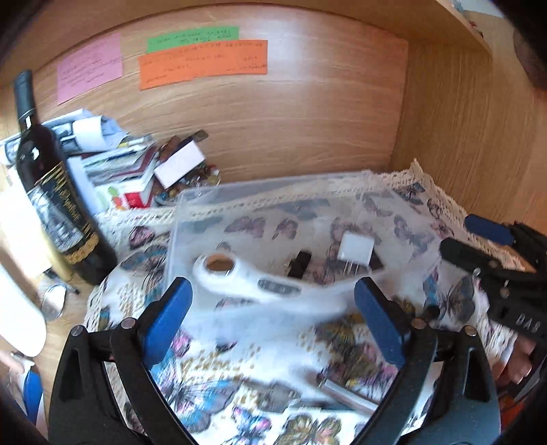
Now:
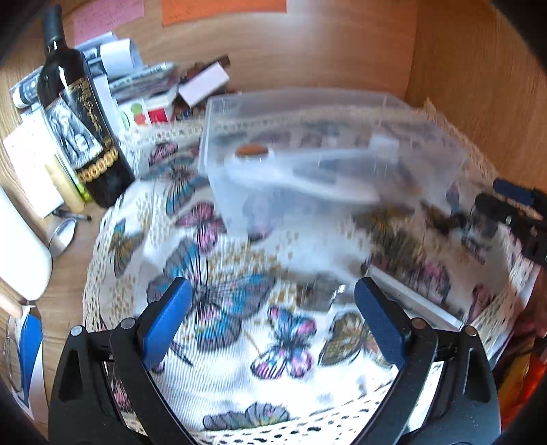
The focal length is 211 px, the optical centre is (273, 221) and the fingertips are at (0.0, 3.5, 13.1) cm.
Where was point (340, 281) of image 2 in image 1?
[295, 390]
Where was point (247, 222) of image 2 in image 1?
[216, 331]
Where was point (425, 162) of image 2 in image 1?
[403, 250]
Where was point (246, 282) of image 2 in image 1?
[214, 385]
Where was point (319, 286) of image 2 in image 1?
[276, 396]
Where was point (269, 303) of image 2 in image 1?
[233, 403]
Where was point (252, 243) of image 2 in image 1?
[219, 353]
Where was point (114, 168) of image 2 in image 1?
[95, 251]
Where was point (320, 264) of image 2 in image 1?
[279, 374]
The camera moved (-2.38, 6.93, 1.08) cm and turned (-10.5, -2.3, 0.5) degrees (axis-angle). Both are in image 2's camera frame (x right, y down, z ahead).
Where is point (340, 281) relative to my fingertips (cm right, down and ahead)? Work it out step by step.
In image 1: (295, 390)
Lens distortion: too large to triangulate
Depth by eye ≈ 14.4 cm
Right of the camera ≈ 4.9 cm
Down from the camera ≈ 4.4 cm
Offset = (right, down, depth) - fingertips = (4.9, 4.4, 14.4) - (0.0, 3.5, 13.1) = (4.9, 0.9, 1.3) cm
Between the fingers? maybe
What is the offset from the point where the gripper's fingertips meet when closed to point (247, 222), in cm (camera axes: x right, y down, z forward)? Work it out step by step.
In image 1: (216, 331)
Lens distortion: too large to triangulate
Depth by eye ≈ 16.1 cm
Right of the camera = (x - centre x) × depth / focal length = (247 - 273) × 16.1 / 211 = -2.0 cm
Down from the camera = (y - centre y) × depth / focal length = (222 - 221) × 16.1 / 211 = 0.1 cm
Offset = (right, down, depth) - fingertips = (-2.0, 0.1, 16.1) - (0.0, 3.5, 13.1) = (-2.0, -3.4, 3.0) cm
Between the fingers? no
